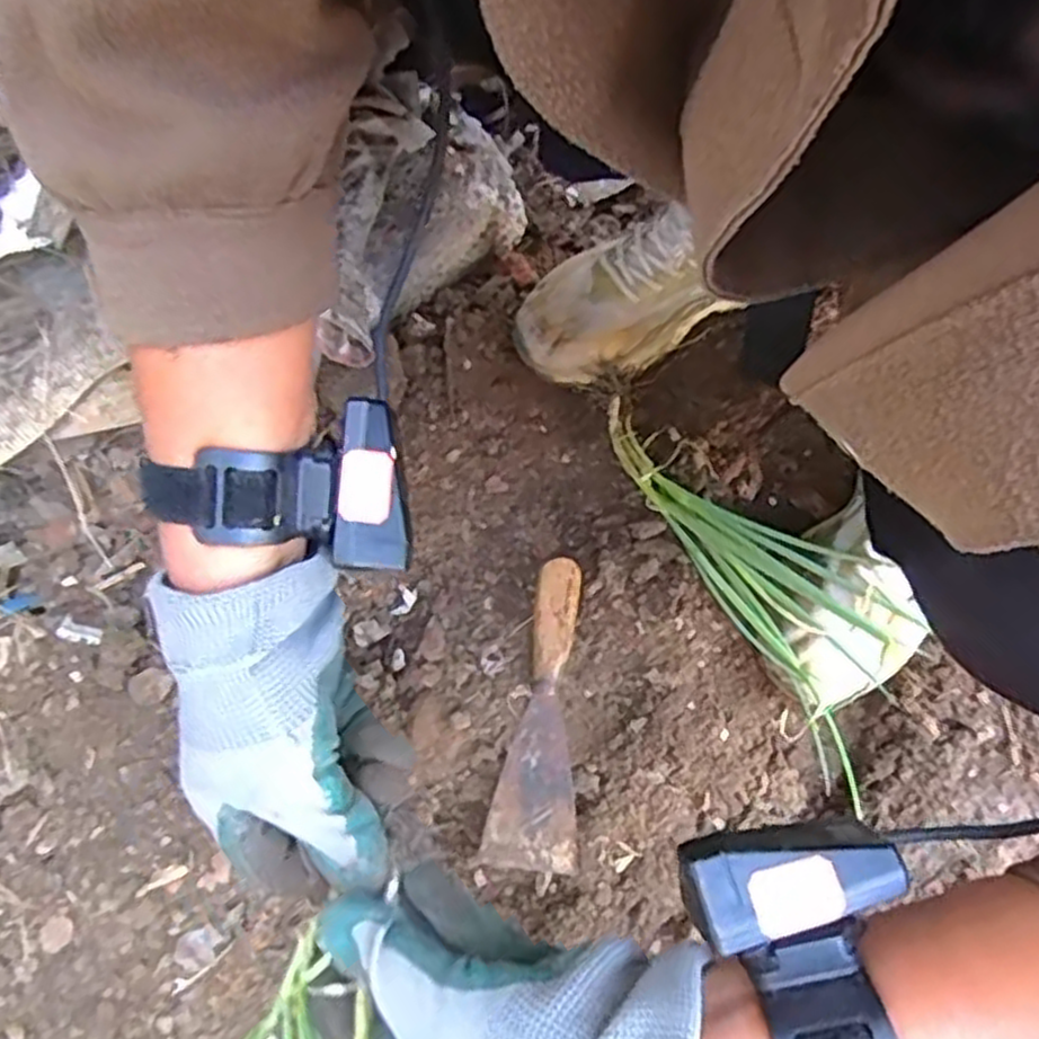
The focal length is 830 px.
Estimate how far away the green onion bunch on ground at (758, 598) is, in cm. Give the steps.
Opposite edges: (608, 408), (860, 800)
Real size ≈ 32.0 cm
Size in pixels = √((860 − 608)² + (800 − 408)²) = 466 px
Depth = focal length × real size / size in pixels = 830 × 32.0 / 466 = 57.0 cm
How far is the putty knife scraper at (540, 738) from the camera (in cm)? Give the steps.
Opposite edges: (550, 559), (544, 873)
Real size ≈ 20.0 cm
Size in pixels = √((550 − 544)² + (873 − 559)²) = 314 px
Depth = focal length × real size / size in pixels = 830 × 20.0 / 314 = 52.9 cm
